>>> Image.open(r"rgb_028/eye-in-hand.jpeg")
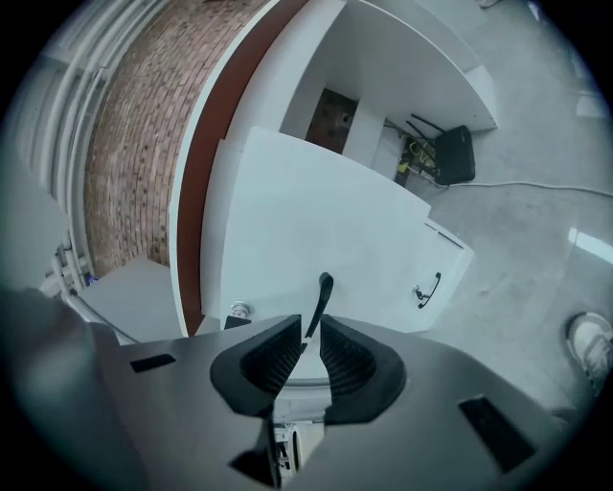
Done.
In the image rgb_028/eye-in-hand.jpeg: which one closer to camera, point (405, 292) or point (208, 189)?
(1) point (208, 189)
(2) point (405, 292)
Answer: (1) point (208, 189)
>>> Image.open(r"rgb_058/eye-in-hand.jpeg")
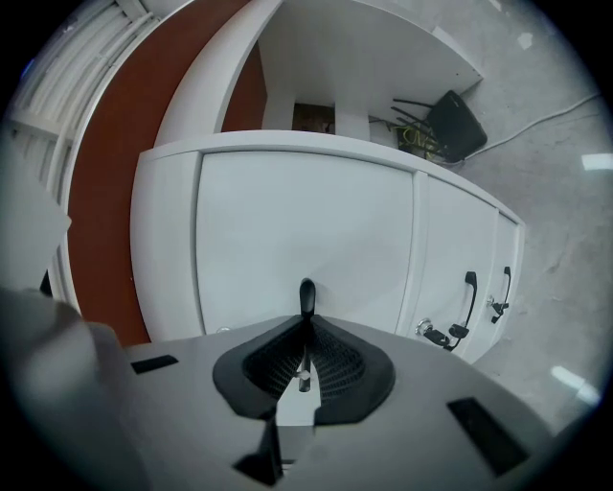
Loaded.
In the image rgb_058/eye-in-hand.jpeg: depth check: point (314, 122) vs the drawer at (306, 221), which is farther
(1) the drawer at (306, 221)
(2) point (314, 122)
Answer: (2) point (314, 122)
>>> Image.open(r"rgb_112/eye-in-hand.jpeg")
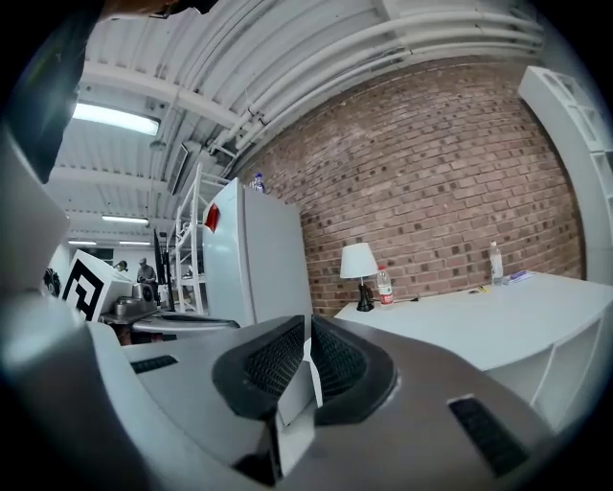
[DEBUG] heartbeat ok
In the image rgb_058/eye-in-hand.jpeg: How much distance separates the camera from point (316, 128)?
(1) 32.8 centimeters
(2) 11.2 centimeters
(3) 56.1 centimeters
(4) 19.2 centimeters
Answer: (3) 56.1 centimeters
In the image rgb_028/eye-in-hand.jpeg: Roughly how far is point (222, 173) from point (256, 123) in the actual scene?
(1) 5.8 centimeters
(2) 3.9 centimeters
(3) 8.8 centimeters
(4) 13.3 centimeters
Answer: (3) 8.8 centimeters
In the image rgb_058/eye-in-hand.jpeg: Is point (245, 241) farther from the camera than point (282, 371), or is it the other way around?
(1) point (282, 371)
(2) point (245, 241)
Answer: (2) point (245, 241)
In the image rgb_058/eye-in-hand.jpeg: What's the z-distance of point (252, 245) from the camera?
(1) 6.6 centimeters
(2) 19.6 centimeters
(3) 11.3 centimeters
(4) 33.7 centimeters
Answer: (3) 11.3 centimeters
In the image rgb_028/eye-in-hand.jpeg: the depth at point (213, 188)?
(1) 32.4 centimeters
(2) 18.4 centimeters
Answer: (2) 18.4 centimeters
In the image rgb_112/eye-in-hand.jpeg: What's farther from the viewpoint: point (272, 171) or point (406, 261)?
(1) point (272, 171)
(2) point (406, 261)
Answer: (1) point (272, 171)
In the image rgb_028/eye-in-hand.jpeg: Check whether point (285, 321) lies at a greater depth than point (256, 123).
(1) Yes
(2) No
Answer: (2) No
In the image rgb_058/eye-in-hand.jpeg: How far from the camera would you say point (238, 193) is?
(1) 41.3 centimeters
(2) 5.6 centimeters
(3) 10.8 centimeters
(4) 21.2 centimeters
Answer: (3) 10.8 centimeters
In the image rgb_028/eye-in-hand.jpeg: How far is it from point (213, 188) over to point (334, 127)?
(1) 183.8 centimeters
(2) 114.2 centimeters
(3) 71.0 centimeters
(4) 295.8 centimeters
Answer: (3) 71.0 centimeters
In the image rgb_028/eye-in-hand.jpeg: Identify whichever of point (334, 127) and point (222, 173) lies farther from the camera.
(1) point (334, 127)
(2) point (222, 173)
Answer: (1) point (334, 127)
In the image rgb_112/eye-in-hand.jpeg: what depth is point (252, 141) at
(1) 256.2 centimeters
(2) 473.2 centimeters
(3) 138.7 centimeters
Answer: (3) 138.7 centimeters
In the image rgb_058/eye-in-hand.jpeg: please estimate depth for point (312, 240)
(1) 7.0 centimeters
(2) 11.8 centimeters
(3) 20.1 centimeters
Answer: (2) 11.8 centimeters
